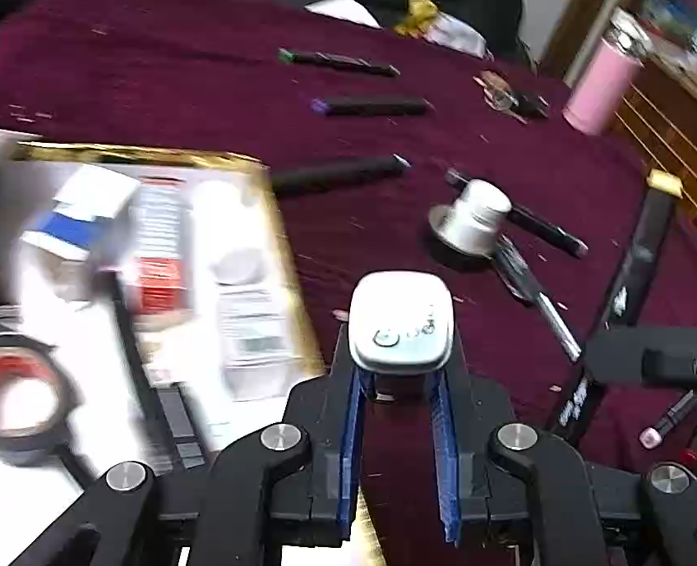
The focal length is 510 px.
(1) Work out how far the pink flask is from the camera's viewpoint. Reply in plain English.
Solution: The camera is 60.9 cm from the pink flask.
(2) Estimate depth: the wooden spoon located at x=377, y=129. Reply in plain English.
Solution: The camera can't see the wooden spoon from here.
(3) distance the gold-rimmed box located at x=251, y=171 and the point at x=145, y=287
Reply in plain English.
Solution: roughly 11.2 cm
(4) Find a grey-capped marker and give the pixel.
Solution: x=401, y=332
